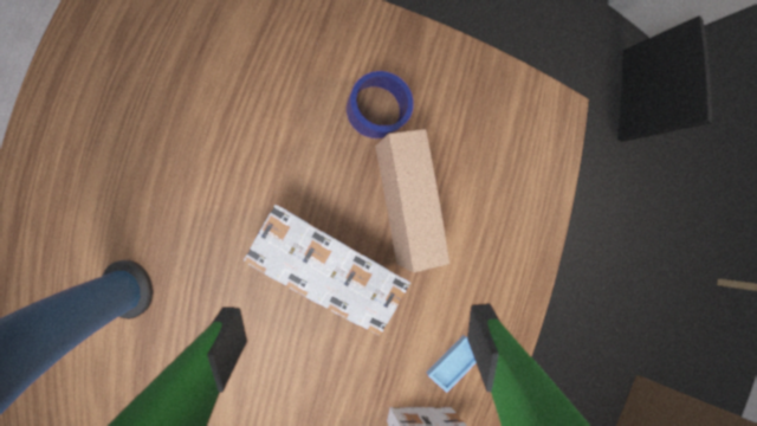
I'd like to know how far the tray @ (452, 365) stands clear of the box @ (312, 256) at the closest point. ~0.136 m
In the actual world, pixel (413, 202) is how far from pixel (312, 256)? ~0.146 m
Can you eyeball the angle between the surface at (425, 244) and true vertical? ~90°
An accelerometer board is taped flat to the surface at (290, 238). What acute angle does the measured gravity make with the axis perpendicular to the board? ~0°
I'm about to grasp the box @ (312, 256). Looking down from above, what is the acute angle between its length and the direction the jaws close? ~32°
